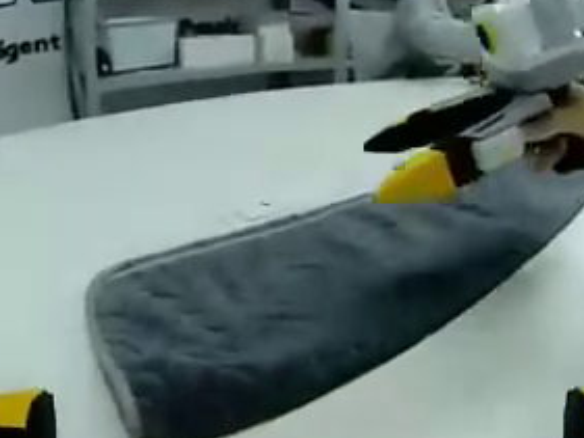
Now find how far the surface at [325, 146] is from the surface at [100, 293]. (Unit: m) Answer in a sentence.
They're about 0.42 meters apart.

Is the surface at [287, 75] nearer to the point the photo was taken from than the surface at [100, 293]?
no

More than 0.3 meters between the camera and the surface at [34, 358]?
no

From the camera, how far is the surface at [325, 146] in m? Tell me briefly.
Close to 0.63 meters.

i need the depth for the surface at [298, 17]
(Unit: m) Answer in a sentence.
The surface at [298, 17] sits about 2.93 meters away.

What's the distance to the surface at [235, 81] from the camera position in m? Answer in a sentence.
It's about 2.81 meters away.

